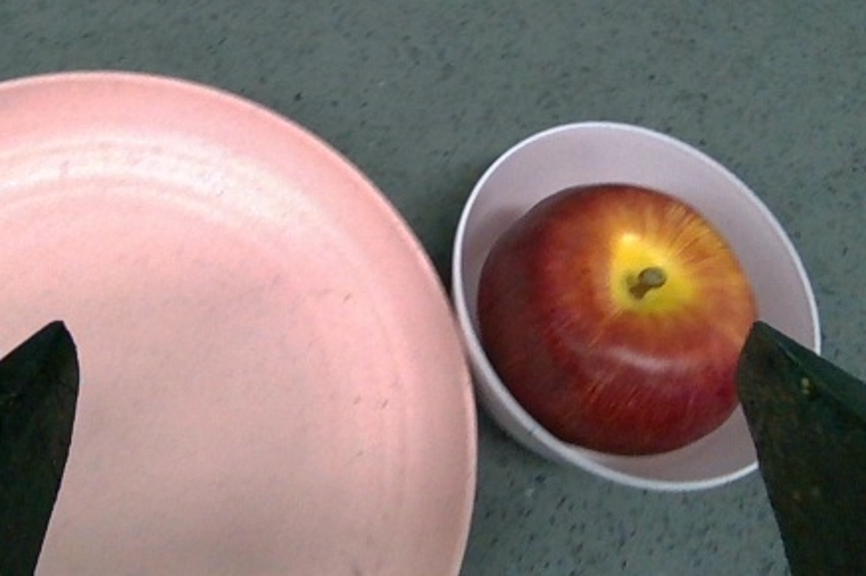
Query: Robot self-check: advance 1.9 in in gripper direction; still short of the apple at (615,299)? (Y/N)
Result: Y.
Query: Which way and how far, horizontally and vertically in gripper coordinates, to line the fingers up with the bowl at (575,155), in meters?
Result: The in-plane displacement from the gripper axis to the bowl at (575,155) amounts to 0.076 m to the right and 0.054 m down.
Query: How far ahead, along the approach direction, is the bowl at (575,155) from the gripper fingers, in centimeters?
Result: About 16.7 cm along the axis.
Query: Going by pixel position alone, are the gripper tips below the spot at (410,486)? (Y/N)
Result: N.
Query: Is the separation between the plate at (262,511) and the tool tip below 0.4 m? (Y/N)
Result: Y.
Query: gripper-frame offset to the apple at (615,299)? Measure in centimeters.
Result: It's 6.9 cm to the right, 6.2 cm down and 9.5 cm forward in the gripper's frame.
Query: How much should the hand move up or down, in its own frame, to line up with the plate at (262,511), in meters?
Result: For the arm to point straight at the plate at (262,511), its up/down shift in the tool frame is 0.129 m down.
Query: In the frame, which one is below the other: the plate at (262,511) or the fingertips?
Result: In the frame, the plate at (262,511) is below the fingertips.
